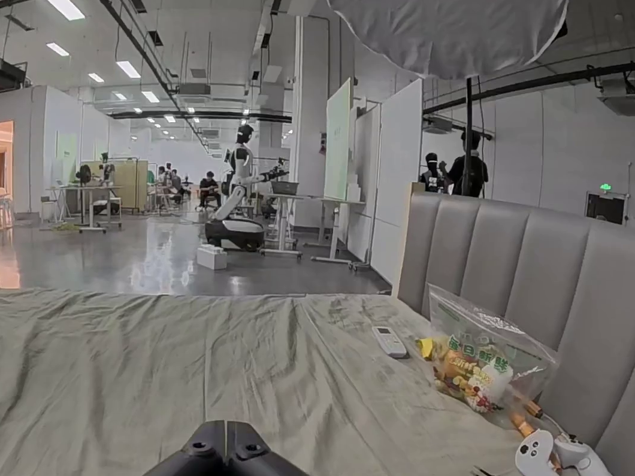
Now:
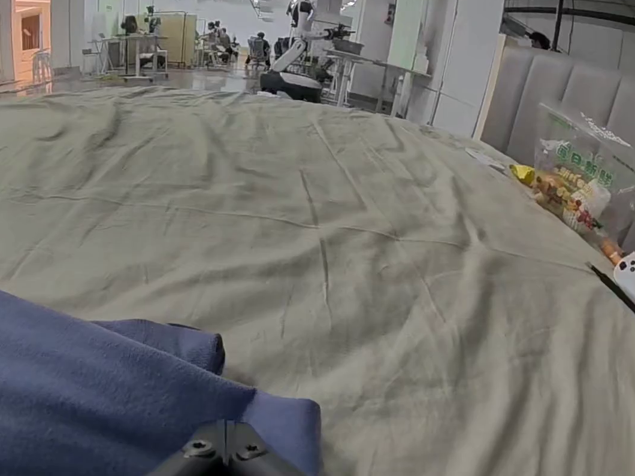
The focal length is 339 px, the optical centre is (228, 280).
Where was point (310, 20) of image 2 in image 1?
[247, 164]
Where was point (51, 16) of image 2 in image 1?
[13, 158]
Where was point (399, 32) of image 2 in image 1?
[331, 163]
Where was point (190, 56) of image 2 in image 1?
[143, 201]
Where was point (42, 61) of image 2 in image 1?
[3, 206]
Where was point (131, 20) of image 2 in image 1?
[85, 170]
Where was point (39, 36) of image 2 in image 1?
[4, 175]
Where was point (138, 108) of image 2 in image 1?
[50, 342]
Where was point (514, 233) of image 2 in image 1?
[378, 475]
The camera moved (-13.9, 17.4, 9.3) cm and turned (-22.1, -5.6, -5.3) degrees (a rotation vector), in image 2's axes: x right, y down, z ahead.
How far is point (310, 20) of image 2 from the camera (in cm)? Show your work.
In image 1: (247, 164)
Lens distortion: too large to triangulate
Depth ≈ 293.2 cm
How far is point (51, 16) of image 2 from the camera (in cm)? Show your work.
In image 1: (13, 158)
Lens distortion: too large to triangulate
Depth ≈ 476.4 cm
